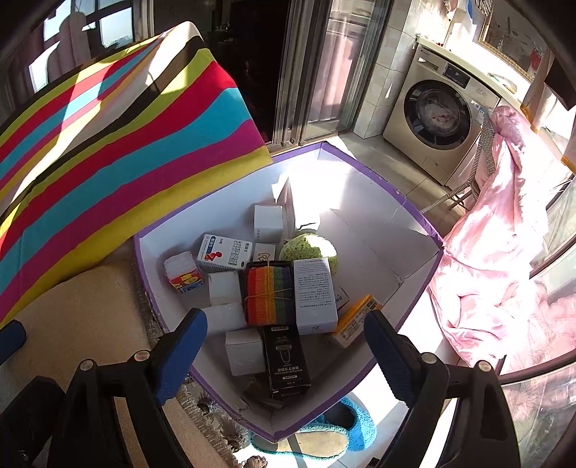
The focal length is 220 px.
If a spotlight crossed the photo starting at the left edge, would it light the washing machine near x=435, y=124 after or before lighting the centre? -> After
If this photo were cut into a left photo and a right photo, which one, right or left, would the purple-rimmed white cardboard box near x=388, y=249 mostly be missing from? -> Left
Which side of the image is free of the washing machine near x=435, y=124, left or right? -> Left
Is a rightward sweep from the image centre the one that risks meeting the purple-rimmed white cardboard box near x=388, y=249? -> Yes
